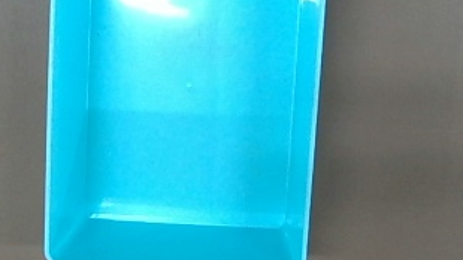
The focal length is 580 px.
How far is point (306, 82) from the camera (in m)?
0.57
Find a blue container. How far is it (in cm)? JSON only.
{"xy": [190, 99], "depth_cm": 62.0}
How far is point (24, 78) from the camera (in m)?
0.61
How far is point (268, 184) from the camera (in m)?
0.63
